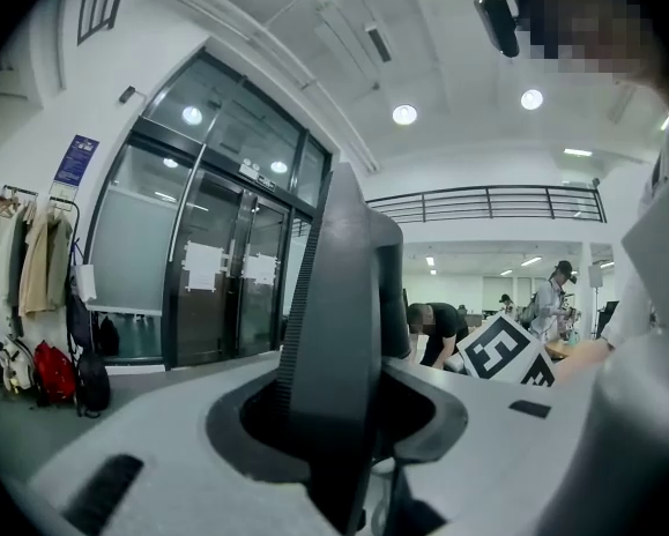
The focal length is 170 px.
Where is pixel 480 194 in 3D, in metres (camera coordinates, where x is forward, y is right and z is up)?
(3.060, 3.257, 1.649)

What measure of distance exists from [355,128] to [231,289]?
4.648 metres

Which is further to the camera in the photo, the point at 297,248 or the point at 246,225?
the point at 297,248

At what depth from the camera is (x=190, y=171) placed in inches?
67.15

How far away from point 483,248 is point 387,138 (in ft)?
12.231

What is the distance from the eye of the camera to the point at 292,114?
304.8 centimetres

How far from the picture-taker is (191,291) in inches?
70.70

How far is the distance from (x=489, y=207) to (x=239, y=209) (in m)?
4.850

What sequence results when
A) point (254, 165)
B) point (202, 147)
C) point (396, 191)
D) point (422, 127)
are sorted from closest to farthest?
point (202, 147)
point (254, 165)
point (422, 127)
point (396, 191)

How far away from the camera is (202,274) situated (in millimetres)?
1931

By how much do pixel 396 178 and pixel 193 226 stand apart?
4990 millimetres

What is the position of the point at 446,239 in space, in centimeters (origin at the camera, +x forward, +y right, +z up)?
(346.0, 248.7, 63.1)

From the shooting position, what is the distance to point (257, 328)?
259.6 centimetres

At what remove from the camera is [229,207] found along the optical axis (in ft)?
7.258

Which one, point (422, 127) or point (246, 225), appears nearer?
point (246, 225)

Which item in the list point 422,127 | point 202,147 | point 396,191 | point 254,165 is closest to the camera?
point 202,147

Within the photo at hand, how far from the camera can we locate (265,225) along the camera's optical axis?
274.4cm

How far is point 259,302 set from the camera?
8.692 feet

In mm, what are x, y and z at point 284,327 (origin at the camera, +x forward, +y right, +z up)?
(3033, -909, -1091)

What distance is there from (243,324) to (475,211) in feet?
16.641

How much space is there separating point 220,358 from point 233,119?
12.228 ft

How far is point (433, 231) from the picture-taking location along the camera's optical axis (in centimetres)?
367.1

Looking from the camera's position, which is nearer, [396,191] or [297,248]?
[297,248]
